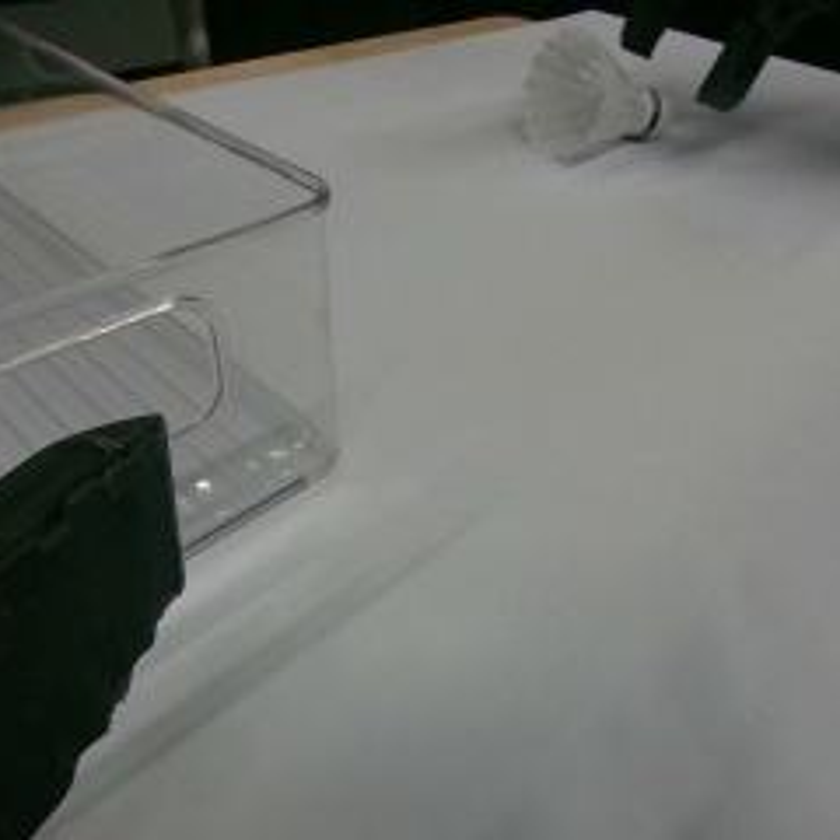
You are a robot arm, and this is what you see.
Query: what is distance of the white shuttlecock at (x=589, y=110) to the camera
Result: It's 39.9 cm away.
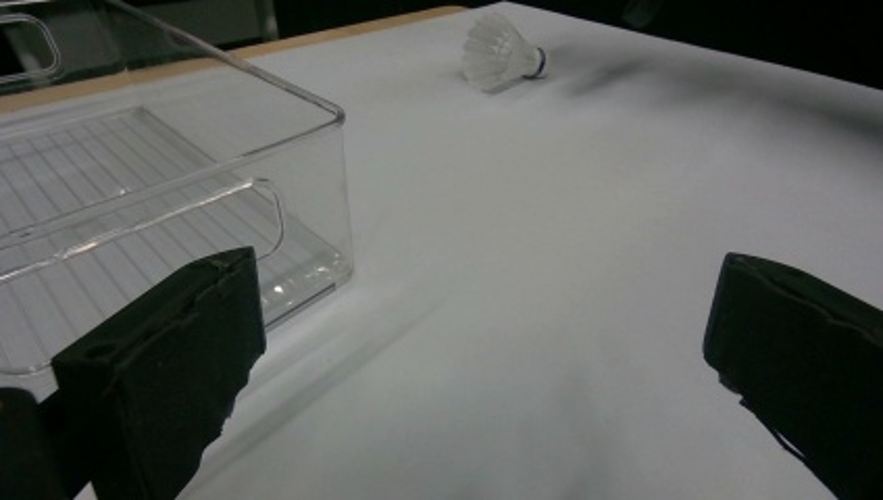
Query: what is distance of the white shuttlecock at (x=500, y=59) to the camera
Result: It's 39.0 cm away.
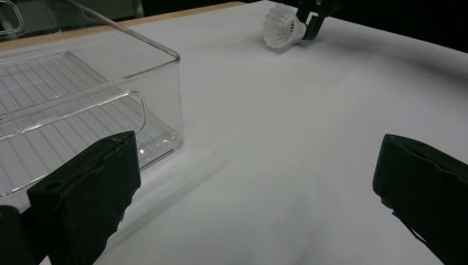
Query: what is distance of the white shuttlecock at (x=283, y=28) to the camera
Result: It's 38.1 cm away.
